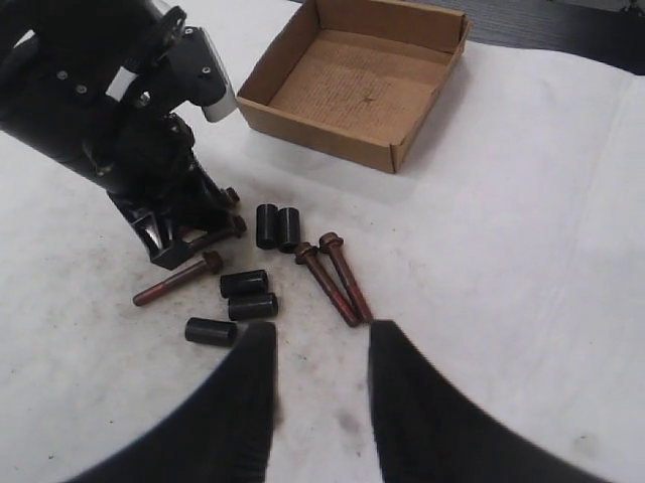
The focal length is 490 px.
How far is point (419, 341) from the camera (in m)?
0.340
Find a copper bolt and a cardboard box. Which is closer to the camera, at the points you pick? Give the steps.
Copper bolt: pixel (333, 242), depth ≈ 37.7 cm
Cardboard box: pixel (348, 81), depth ≈ 47.3 cm
Depths: 37.7 < 47.3
Answer: copper bolt
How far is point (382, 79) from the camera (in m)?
0.465
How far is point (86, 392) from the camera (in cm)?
36.6
